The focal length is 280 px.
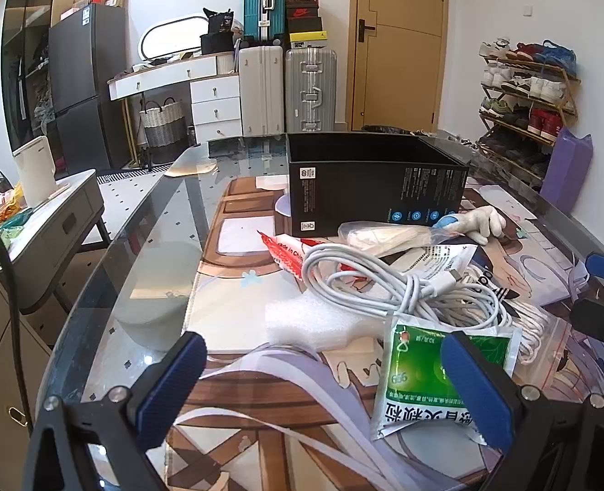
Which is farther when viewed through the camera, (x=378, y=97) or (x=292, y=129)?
(x=378, y=97)

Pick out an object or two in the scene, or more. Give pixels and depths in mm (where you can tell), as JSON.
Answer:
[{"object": "coiled white cable", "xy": [399, 294]}, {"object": "red-and-white packet", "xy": [283, 254], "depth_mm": 186}, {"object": "round glass table", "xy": [143, 240]}, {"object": "open black box", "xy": [374, 186], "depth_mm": 237}, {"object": "shoe rack", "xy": [527, 102]}, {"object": "white plush toy", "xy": [477, 221], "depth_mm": 246}]

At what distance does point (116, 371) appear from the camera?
0.497ft

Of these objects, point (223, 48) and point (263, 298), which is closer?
point (263, 298)

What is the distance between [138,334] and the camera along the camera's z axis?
179 millimetres

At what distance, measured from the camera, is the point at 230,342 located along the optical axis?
17.3cm

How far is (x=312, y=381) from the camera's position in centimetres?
15.0

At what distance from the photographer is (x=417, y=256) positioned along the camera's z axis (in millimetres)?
214

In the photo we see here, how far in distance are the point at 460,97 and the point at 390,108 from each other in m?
0.665

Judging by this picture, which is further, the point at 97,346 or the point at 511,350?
the point at 97,346

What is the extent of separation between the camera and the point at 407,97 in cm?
219.7

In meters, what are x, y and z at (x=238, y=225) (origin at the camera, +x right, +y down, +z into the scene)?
(-0.066, -0.021, 0.289)

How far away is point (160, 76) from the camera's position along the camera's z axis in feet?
4.865

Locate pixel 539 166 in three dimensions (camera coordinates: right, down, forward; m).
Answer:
(1.302, -0.453, 1.095)

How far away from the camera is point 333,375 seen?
0.153 m

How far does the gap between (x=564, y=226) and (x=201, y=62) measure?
2002 millimetres

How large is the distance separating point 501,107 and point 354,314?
1.899 metres

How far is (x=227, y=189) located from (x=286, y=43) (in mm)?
1773
